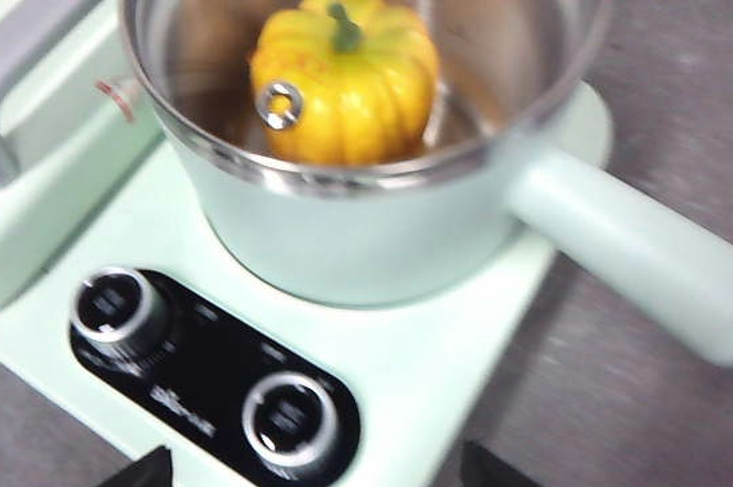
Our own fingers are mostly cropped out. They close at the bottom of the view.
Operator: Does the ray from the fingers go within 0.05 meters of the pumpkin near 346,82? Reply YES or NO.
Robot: NO
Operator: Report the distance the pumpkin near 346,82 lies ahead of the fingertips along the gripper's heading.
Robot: 0.138 meters
